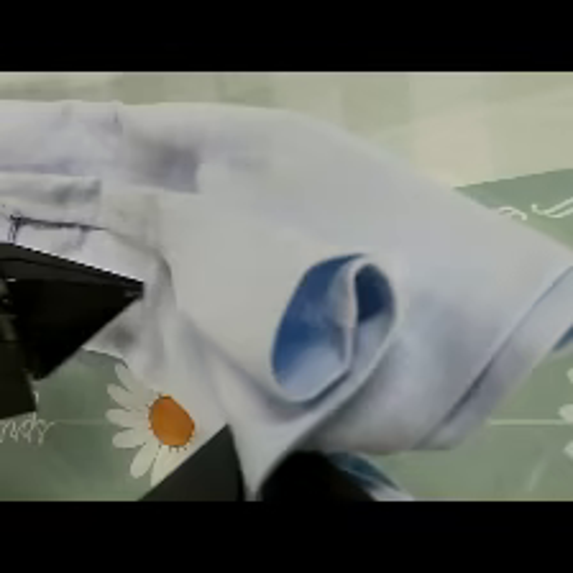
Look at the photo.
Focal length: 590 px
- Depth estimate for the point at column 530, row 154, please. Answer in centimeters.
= 30.7
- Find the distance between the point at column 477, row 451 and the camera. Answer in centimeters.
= 34.8
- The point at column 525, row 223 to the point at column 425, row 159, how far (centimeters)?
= 6.4
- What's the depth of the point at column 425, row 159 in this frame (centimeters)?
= 32.9
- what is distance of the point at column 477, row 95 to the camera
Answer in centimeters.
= 31.2
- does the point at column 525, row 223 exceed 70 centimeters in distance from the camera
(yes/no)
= no
